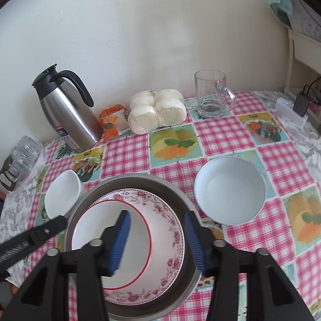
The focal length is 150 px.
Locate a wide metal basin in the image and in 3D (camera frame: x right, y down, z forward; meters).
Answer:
(153, 184), at (-0.010, 0.036, 0.228)

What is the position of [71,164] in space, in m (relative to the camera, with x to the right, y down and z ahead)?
(-0.264, 0.009, 0.399)

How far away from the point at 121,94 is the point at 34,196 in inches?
17.93

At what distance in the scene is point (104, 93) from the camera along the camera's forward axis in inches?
18.29

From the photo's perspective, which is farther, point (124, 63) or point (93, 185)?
point (124, 63)

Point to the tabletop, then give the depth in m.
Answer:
(225, 138), 0.323 m

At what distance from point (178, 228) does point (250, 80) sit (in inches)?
22.39

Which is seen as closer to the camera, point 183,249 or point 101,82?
point 183,249

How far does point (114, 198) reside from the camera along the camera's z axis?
0.782 ft

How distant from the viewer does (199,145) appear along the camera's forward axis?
328mm

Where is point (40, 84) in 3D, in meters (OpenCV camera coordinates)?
(-0.295, -0.201, 0.257)

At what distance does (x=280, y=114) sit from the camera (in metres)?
0.34

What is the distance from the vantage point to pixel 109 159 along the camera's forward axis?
1.209 feet

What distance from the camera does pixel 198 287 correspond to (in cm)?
16.5

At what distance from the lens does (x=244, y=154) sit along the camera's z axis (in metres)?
0.29

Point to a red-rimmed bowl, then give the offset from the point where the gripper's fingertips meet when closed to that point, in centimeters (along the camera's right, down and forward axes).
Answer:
(135, 246), offset (-3.5, 8.3, 7.7)

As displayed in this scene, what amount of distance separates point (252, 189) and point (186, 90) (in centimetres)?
40.4

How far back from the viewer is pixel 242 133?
1.059 ft

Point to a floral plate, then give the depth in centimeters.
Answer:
(165, 237), 19.7 centimeters

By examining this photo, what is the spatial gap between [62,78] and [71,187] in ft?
0.95
